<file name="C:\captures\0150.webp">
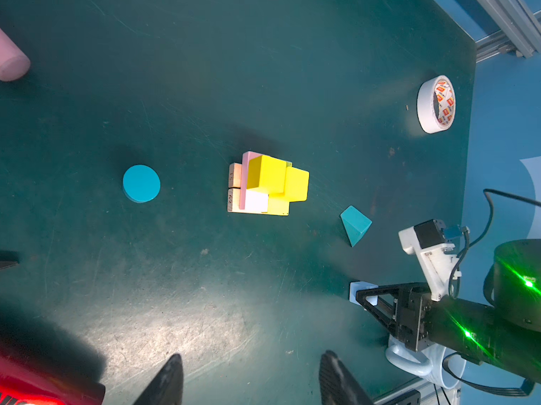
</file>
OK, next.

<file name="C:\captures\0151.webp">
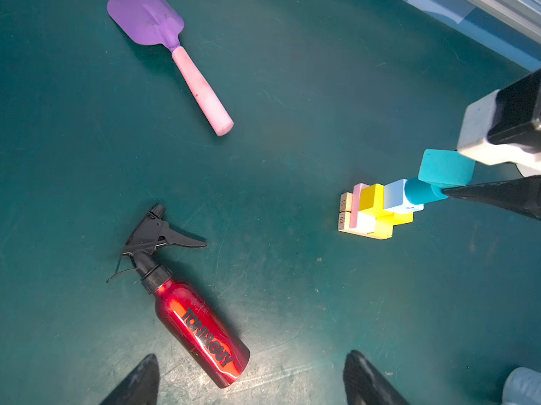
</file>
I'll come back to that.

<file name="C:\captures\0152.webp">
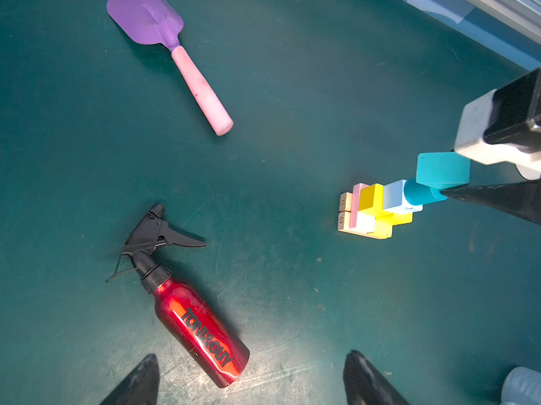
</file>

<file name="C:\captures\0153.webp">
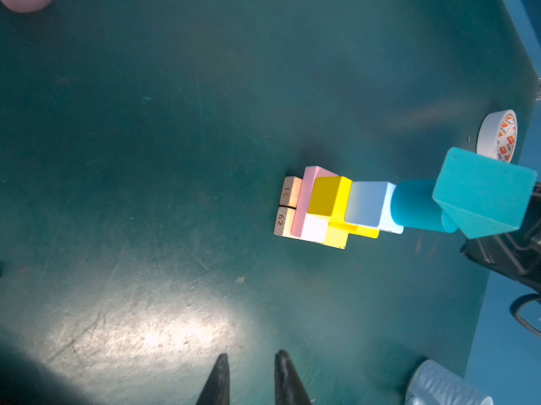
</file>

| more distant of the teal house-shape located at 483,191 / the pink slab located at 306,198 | pink slab |
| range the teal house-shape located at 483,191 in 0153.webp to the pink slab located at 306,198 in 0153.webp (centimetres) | 11.2 |
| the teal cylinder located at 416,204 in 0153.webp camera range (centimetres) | 15.3 |
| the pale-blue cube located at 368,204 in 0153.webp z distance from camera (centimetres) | 17.5 |
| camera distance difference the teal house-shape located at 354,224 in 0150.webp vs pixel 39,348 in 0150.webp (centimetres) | 19.5 |
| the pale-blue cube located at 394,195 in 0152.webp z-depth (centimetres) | 29.7 |
